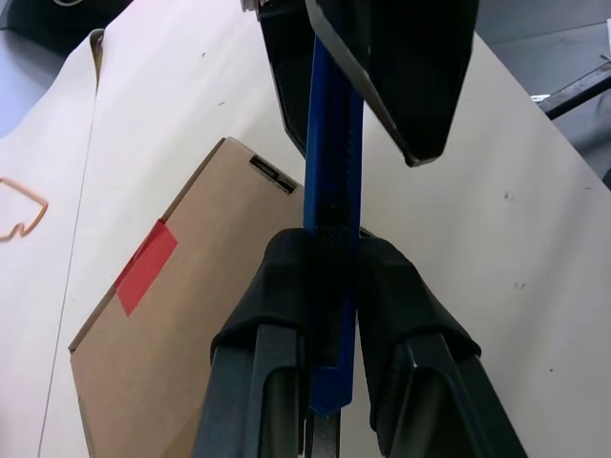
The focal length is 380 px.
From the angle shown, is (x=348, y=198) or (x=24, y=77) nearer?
(x=348, y=198)

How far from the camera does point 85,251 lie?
0.350m

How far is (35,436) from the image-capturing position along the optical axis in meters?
0.233

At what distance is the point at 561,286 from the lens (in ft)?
0.496

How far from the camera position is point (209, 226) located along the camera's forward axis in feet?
0.504

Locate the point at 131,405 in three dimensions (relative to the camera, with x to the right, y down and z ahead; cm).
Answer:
(-6.1, 6.2, 13.1)

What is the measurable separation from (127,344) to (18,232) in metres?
0.350

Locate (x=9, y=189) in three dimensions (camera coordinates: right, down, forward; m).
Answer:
(-0.371, -0.052, 0.463)

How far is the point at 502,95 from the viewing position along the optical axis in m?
0.206

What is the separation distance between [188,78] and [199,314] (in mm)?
363

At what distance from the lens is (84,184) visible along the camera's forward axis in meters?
0.409

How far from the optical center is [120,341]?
0.153 m

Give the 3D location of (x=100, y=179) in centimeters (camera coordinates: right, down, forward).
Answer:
(-22.0, -5.5, 40.1)

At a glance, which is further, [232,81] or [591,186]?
[232,81]

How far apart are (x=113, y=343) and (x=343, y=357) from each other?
114 millimetres

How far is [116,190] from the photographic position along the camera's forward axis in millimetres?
380

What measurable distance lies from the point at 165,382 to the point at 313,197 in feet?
0.277

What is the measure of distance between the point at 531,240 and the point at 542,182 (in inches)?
1.20

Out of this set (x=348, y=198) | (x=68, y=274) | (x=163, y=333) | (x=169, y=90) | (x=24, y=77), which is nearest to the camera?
(x=348, y=198)

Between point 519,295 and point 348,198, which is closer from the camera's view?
point 348,198

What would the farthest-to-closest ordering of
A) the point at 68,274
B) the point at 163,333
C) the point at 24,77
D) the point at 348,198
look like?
the point at 24,77, the point at 68,274, the point at 163,333, the point at 348,198

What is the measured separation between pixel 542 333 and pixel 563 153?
0.087 m

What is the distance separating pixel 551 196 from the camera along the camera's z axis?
0.556ft
